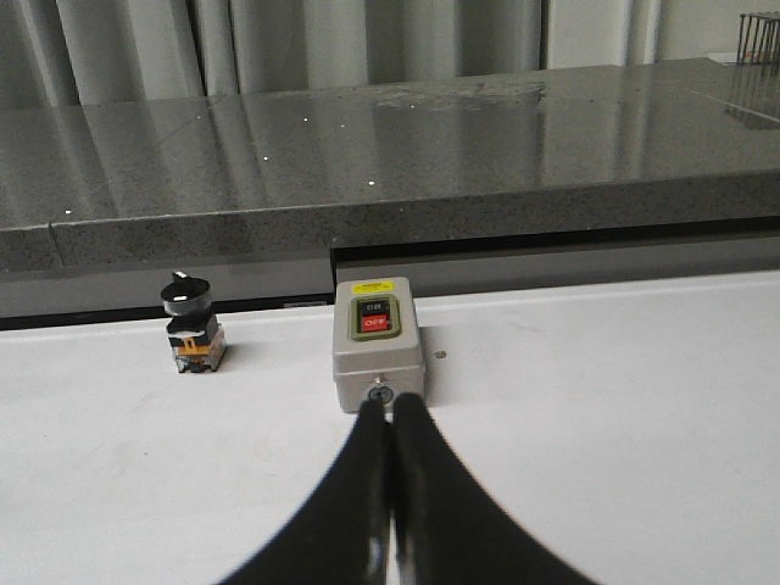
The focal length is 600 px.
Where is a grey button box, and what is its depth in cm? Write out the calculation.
Location: (379, 343)
Endpoints: (333, 347), (420, 341)
Size in pixels = sqrt((420 - 333)^2 + (347 - 341)^2) = 87 px
True size: about 5.6 cm
Distance = focal length * true size / size in pixels = 600 * 5.6 / 87 = 38.6 cm
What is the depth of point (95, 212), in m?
0.506
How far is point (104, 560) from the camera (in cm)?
31.1
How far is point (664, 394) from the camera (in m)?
0.394
